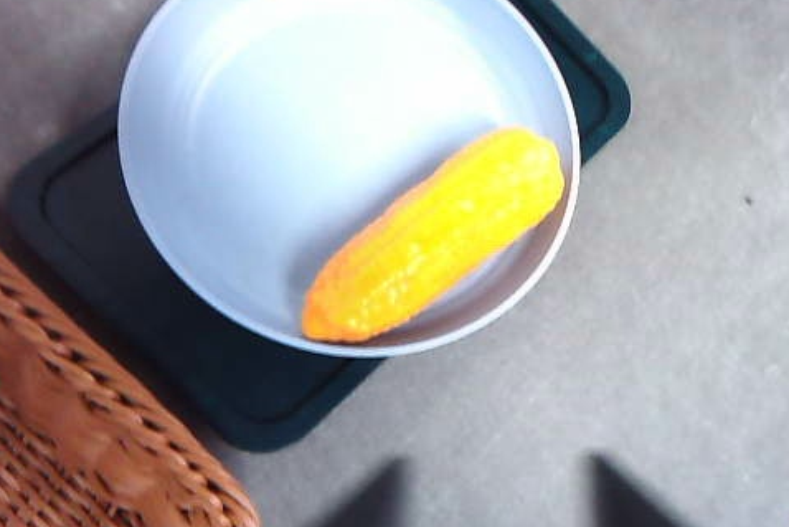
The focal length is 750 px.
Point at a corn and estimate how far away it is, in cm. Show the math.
Location: (434, 235)
Edge pixels: (303, 333), (553, 146)
Apparent size = √((553 − 303)² + (333 − 146)²) = 312 px
Physical size ≈ 13.7 cm
Depth = focal length × physical size / apparent size = 750 × 13.7 / 312 = 32.9 cm
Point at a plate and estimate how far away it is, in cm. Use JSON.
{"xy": [258, 94], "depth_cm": 35.7}
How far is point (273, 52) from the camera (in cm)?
36.3
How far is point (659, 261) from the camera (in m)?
0.397
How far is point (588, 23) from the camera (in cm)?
41.8
